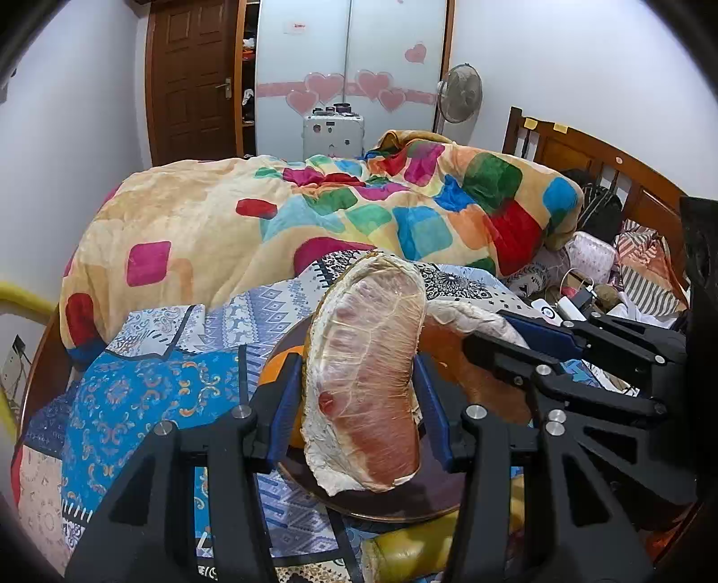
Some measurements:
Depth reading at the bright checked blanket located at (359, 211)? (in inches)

roughly 20.4 in

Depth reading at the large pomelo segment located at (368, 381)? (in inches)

roughly 4.2 in

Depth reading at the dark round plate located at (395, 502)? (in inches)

roughly 4.7 in

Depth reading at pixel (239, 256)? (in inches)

roughly 15.5 in

